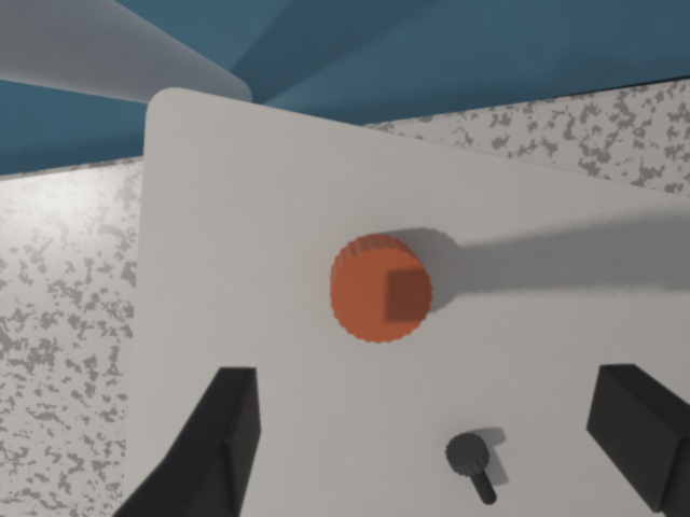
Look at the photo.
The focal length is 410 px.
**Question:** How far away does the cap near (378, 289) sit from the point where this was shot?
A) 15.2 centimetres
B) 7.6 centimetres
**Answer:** A)

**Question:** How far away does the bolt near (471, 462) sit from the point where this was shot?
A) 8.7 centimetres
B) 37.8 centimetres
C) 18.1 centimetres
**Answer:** C)

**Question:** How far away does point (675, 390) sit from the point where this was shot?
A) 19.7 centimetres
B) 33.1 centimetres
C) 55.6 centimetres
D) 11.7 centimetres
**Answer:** A)

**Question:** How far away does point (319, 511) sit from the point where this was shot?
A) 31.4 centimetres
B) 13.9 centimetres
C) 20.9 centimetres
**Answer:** C)

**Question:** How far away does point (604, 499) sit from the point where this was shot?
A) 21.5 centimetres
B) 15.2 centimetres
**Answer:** A)

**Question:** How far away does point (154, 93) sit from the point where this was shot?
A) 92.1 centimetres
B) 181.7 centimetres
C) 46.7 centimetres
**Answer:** C)

